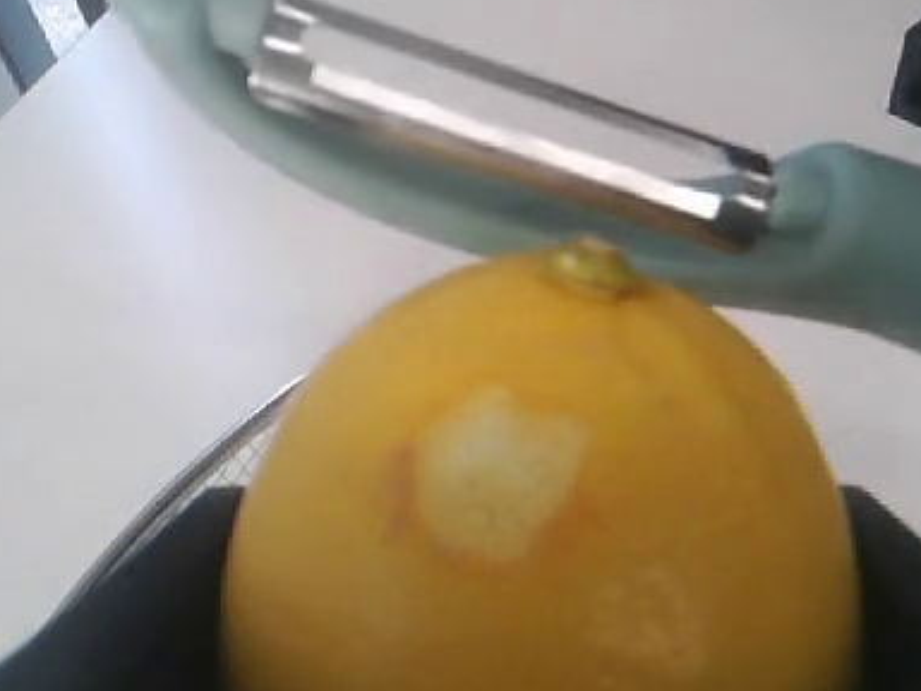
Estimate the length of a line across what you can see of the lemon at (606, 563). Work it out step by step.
Physical size ≈ 5.0 cm
Endpoints: (229, 563), (852, 563)
Size in the image = 852 - 229 = 623 px
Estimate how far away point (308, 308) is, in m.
0.473
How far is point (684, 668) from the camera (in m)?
0.082
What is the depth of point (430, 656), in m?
0.081
